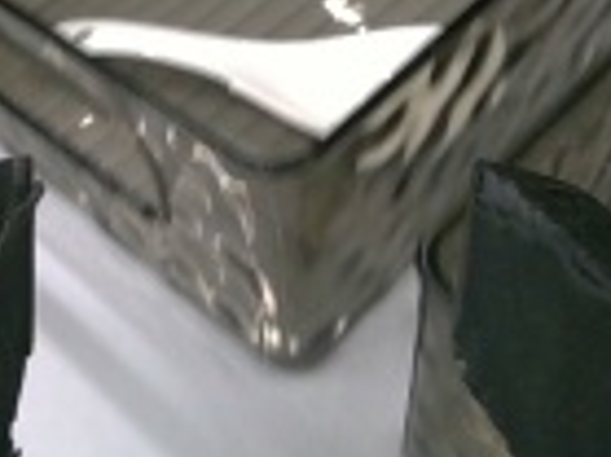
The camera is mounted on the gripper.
Question: Is the spot at pixel column 94, row 81 or is the spot at pixel column 90, row 261 the farther one from the camera?
A) the spot at pixel column 94, row 81
B) the spot at pixel column 90, row 261
Answer: B

Question: Work out how far the spot at pixel column 195, row 336 is from the camera's viewpoint.
A) 22.9 cm
B) 6.1 cm
C) 44.5 cm
D) 11.8 cm
Answer: A

Question: Need depth of the spot at pixel column 415, row 235 from the camera.
A) 22.9 cm
B) 16.2 cm
Answer: A

Question: Range to the spot at pixel column 419, row 98?
A) 7.0 cm
B) 4.4 cm
C) 18.3 cm
D) 11.3 cm
Answer: C

Question: Can you measure the spot at pixel column 195, row 336 to the spot at pixel column 402, row 177?
A) 6.5 cm
B) 3.9 cm
C) 10.6 cm
D) 2.4 cm
Answer: A

Question: Estimate the real-world distance between the spot at pixel column 41, row 340 and the spot at pixel column 415, row 235.
A) 57.8 cm
B) 9.3 cm
C) 31.4 cm
D) 17.1 cm
Answer: B

Question: How far away does the spot at pixel column 402, row 177 sit from the point where this was shot?
A) 6.6 cm
B) 13.8 cm
C) 9.5 cm
D) 20.1 cm
Answer: D

Question: I want to know how far the spot at pixel column 41, row 340 is from the camera.
A) 14.1 cm
B) 22.9 cm
Answer: B

